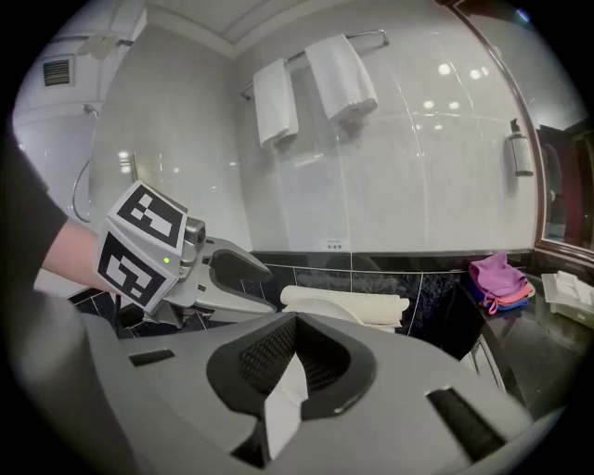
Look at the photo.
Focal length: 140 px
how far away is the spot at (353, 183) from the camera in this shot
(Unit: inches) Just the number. 15.0
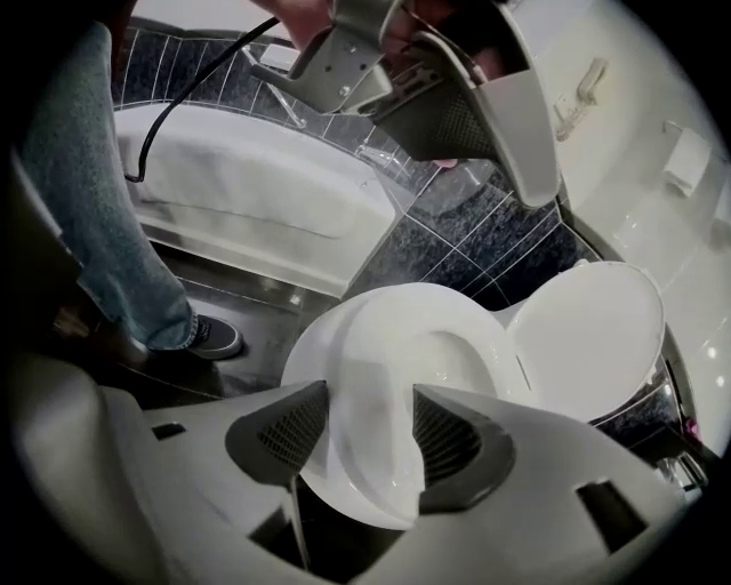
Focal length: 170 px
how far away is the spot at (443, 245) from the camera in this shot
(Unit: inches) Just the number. 20.9
